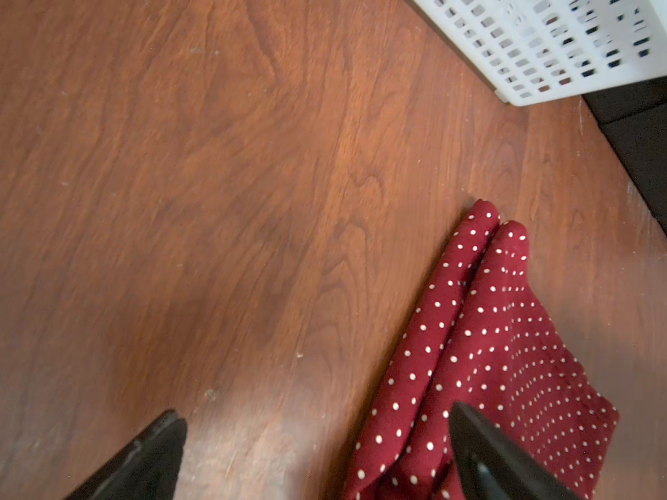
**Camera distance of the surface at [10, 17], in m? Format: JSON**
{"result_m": 0.100}

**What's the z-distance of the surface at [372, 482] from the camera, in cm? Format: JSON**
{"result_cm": 14.6}

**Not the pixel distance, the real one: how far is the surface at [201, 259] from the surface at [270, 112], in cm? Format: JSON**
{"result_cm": 8.0}

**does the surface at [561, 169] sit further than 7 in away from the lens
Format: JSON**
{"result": true}

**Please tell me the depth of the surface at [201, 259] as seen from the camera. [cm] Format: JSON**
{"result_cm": 12.5}

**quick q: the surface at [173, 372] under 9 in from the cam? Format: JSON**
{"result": true}

